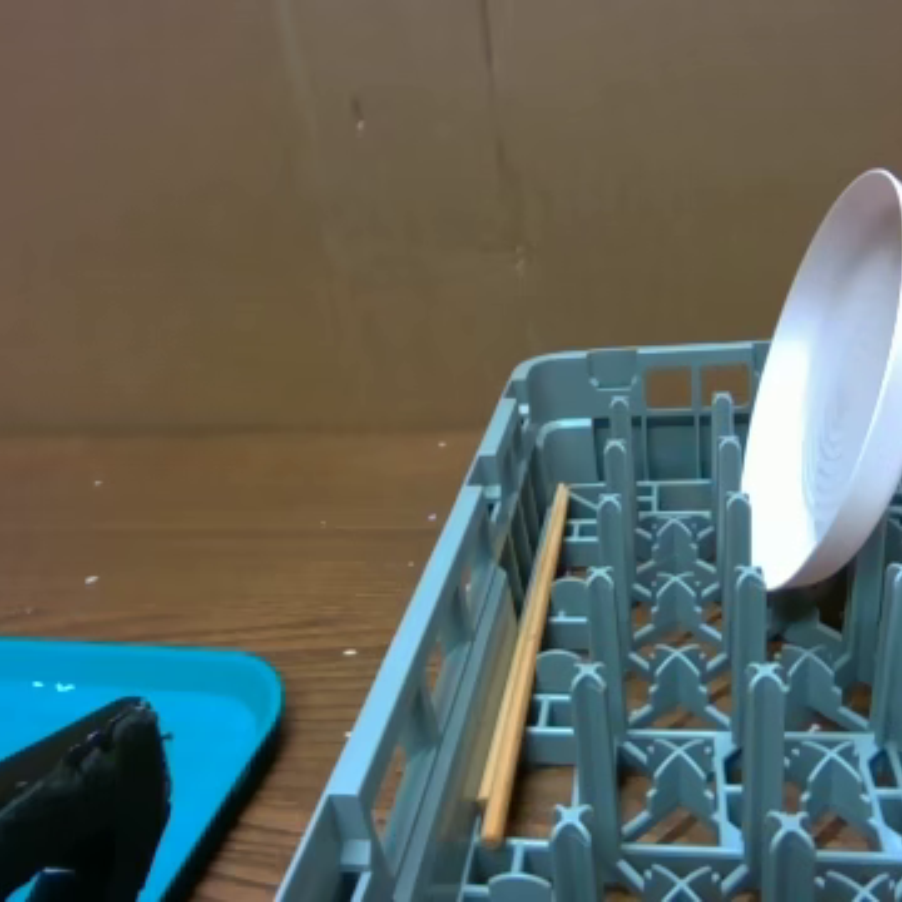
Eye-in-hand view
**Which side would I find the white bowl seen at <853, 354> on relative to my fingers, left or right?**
right

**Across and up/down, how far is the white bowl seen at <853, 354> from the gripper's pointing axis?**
right 0.140 m, down 0.047 m

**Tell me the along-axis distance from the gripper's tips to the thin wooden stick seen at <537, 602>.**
0.248 m

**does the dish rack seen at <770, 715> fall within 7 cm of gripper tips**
no

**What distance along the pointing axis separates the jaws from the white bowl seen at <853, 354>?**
0.293 m

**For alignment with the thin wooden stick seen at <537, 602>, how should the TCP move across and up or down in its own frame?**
left 0.007 m, down 0.155 m

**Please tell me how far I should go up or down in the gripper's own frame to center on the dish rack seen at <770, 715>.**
down 0.099 m

